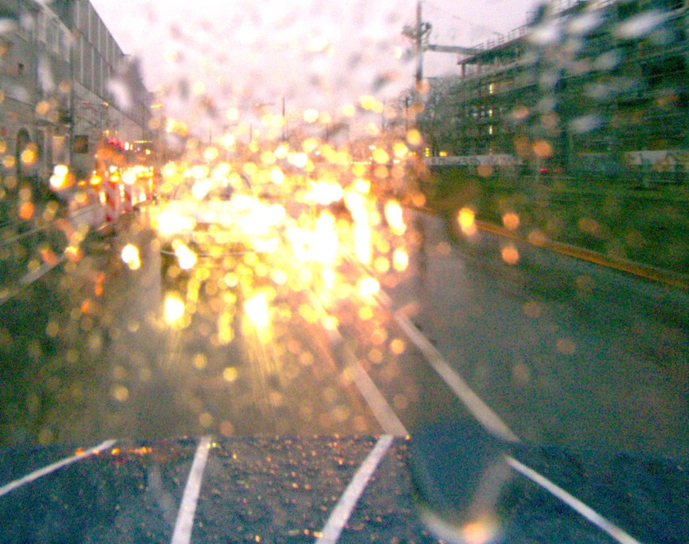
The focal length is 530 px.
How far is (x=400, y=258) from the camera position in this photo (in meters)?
10.4

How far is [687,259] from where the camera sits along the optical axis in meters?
10.8

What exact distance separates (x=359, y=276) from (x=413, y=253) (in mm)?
2550

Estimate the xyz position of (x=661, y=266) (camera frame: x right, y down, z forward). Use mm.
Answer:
(4606, -214, 9809)

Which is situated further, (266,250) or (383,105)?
(383,105)

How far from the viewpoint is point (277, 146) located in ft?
226

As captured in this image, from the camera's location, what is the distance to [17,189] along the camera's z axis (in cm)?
2527

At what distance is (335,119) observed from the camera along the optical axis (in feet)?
131

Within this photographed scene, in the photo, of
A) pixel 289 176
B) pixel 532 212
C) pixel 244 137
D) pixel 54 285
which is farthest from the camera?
pixel 289 176

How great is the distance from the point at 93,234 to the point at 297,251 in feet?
14.9

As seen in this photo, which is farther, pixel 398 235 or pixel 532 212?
pixel 398 235

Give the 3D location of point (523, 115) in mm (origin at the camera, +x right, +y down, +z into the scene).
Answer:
(24435, -22699, 82741)

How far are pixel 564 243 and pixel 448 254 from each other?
279cm

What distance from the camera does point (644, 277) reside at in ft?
29.0

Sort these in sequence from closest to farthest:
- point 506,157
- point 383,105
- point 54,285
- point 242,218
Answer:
point 54,285 < point 242,218 < point 383,105 < point 506,157

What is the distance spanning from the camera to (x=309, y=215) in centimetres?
1850

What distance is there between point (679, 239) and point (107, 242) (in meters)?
13.4

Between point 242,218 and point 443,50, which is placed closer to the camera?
point 242,218

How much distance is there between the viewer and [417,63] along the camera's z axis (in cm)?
2592

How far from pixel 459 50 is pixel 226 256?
22111 millimetres

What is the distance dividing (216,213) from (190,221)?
1.48 ft

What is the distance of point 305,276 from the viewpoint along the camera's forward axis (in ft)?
28.0

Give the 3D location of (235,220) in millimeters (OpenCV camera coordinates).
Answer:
(-1874, -839, 8951)
